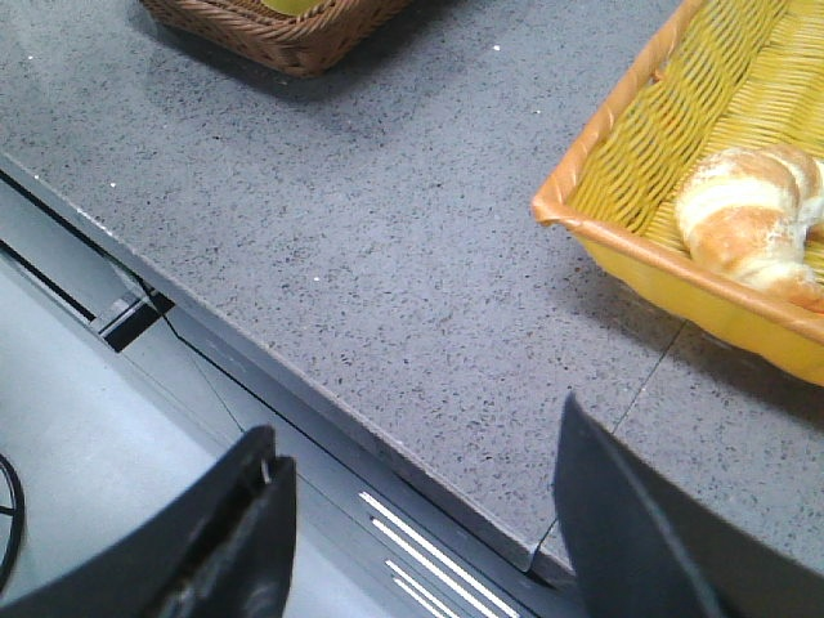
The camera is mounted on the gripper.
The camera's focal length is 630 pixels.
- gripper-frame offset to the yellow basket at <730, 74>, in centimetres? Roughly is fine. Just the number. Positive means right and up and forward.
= (20, 6, 34)
